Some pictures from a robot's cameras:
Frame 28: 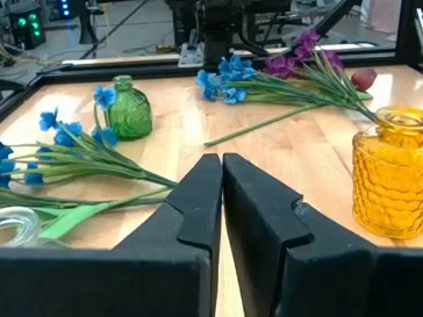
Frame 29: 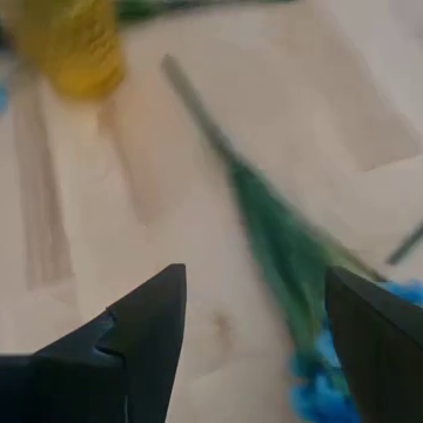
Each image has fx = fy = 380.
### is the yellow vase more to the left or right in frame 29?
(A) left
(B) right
(A)

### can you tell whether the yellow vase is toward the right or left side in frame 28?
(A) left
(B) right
(B)

